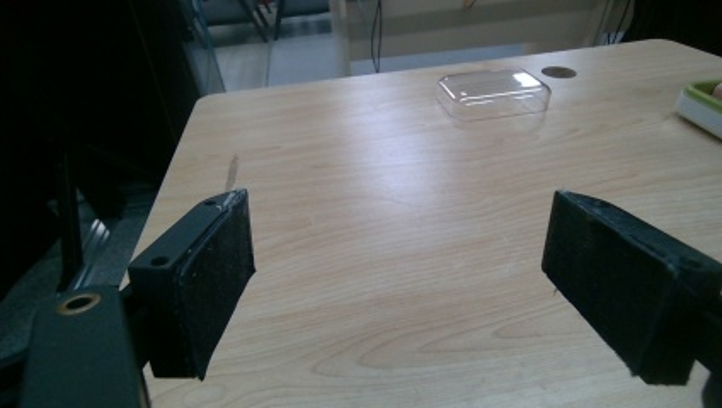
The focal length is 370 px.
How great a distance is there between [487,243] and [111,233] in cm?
156.3

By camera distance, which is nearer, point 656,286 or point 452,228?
point 656,286

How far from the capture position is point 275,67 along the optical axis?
2843 millimetres

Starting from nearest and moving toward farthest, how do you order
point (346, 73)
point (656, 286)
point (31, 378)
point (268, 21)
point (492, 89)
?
1. point (31, 378)
2. point (656, 286)
3. point (492, 89)
4. point (346, 73)
5. point (268, 21)

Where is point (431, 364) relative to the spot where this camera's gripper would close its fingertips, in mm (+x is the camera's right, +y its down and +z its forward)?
(33, 96, 114)

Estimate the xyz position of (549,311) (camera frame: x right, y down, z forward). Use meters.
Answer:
(0.126, 0.073, 0.247)

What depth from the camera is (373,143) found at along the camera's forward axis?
17.16 inches

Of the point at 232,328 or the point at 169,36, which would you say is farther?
the point at 169,36

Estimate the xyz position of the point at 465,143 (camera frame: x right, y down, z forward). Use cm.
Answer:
(11.9, -6.9, 42.0)

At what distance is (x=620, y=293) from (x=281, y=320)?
22.1 cm

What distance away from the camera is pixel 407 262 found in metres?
0.29

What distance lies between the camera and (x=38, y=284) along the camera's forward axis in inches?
47.99

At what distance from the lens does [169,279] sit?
2.56 inches

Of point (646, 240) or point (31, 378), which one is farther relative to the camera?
point (646, 240)

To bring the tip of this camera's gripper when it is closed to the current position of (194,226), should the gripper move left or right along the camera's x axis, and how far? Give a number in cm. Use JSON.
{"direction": "left", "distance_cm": 4.6}

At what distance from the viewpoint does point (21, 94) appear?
45.10 inches

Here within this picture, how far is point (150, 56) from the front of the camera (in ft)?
4.02

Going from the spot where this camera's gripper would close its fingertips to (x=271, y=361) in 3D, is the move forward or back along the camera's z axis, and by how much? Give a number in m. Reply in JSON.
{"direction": "forward", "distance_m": 0.124}

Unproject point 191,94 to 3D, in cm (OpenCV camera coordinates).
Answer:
(-66.6, -43.2, 144.3)

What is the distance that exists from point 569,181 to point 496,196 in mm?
77

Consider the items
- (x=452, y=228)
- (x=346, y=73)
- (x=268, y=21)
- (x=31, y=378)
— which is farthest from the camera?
(x=268, y=21)

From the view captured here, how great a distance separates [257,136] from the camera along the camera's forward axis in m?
0.47

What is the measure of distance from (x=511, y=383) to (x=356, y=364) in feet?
0.30

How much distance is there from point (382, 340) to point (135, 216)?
5.135 feet

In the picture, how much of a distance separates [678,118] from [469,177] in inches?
10.95

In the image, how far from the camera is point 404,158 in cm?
40.5

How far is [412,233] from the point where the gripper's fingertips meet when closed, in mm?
208
